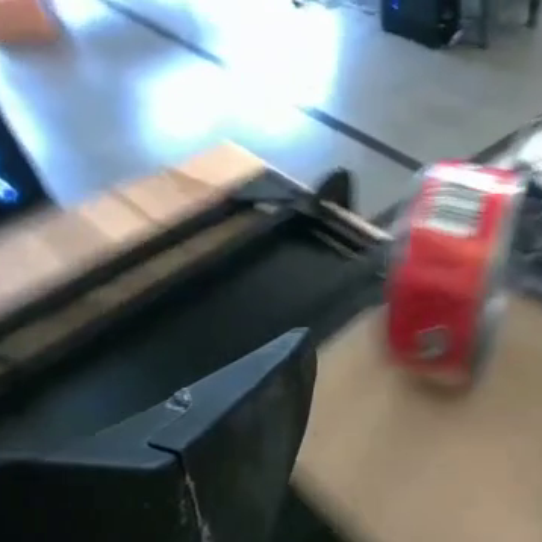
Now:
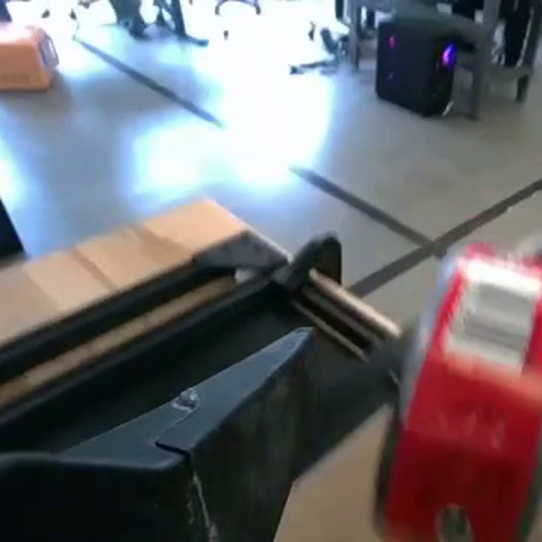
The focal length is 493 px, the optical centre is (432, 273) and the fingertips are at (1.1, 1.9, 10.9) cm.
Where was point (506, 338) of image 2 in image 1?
[461, 217]
